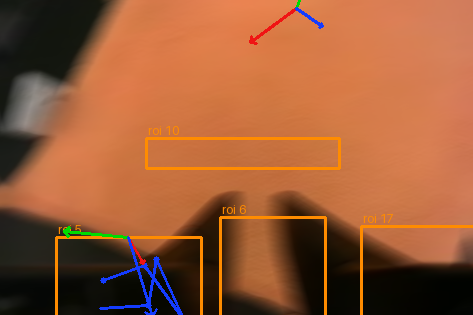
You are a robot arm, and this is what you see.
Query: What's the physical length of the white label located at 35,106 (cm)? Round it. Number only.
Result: 3
